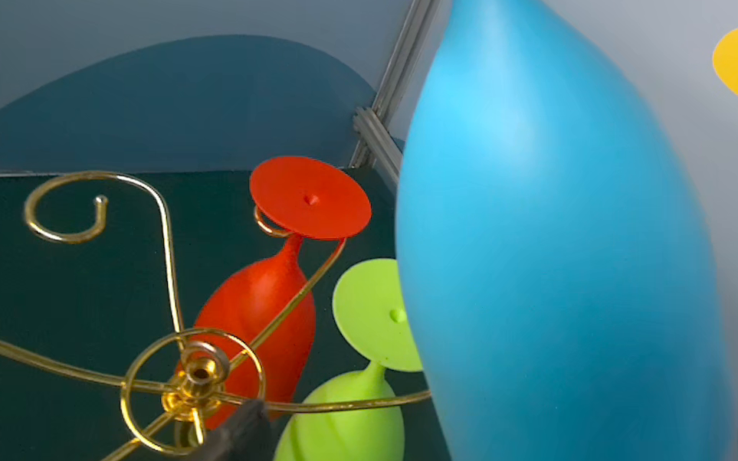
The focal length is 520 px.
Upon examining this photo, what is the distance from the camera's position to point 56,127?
2.682ft

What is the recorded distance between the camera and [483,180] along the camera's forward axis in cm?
9.8

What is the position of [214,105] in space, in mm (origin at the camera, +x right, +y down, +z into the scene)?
(-235, -192, 879)

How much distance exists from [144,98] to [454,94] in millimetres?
818

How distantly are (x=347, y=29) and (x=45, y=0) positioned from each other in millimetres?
385

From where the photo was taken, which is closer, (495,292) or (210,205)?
(495,292)

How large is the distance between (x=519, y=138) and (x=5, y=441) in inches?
23.56

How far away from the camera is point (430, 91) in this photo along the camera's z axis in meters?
0.108

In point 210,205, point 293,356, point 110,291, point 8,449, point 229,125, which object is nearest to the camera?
point 293,356

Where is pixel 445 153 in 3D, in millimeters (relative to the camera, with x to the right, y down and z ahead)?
(16, -15, 104)

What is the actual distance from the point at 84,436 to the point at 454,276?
0.565 metres

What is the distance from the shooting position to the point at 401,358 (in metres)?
0.289

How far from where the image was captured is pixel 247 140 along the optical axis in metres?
0.948

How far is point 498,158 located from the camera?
95 mm

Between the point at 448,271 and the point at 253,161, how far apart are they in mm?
909

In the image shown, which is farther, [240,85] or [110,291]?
[240,85]

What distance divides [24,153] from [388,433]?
70.3cm

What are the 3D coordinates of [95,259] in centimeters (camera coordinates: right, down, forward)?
(-30.6, 2.1, 71.9)

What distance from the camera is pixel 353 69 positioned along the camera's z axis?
3.032 feet

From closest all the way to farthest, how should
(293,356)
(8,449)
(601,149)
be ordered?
(601,149), (293,356), (8,449)

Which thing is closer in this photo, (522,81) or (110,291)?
(522,81)

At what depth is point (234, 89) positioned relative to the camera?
870 millimetres

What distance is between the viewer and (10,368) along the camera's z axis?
61.0cm
